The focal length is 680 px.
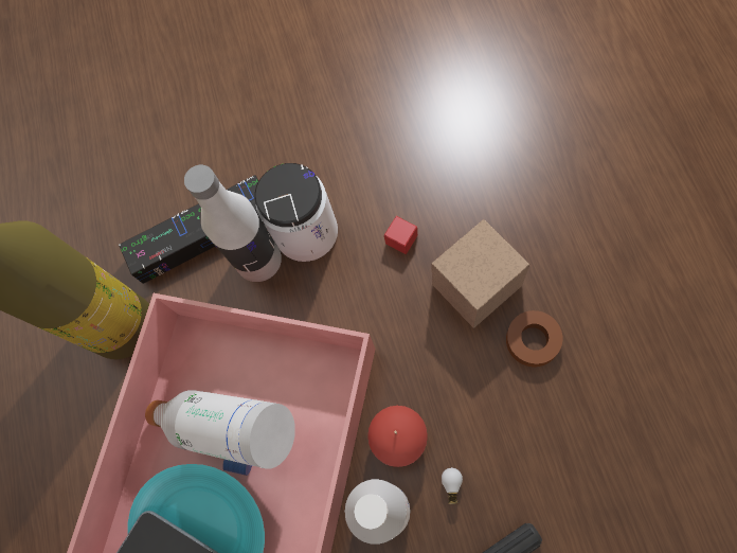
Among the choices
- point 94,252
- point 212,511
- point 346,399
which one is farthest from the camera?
point 94,252

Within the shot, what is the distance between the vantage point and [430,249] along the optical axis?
2.833 ft

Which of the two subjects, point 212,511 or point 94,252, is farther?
point 94,252

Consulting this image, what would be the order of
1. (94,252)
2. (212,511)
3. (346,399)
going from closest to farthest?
1. (212,511)
2. (346,399)
3. (94,252)

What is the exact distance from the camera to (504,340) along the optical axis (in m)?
0.82

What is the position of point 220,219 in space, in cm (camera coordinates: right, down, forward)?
(-15.5, -6.0, 71.5)

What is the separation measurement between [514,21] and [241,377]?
0.62 metres

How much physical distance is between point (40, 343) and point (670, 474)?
77.5 cm

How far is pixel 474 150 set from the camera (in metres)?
0.90

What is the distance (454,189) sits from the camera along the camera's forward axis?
88.7 cm

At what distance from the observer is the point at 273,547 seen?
0.77m

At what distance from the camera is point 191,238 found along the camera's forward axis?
2.822ft

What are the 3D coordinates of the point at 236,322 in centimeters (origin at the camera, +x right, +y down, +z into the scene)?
(-16.1, 5.6, 83.3)

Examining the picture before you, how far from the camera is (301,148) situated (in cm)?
92.9

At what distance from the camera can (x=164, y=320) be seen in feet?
2.72

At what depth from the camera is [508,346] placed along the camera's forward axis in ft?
2.63

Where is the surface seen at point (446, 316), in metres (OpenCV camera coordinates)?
(0.096, 0.049, 0.833)

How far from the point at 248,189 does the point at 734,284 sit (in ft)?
2.01

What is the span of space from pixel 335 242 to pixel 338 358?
0.497 ft

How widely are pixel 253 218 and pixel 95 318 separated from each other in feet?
0.65

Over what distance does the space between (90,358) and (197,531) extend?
26.1 cm

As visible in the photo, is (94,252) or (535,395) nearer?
(535,395)
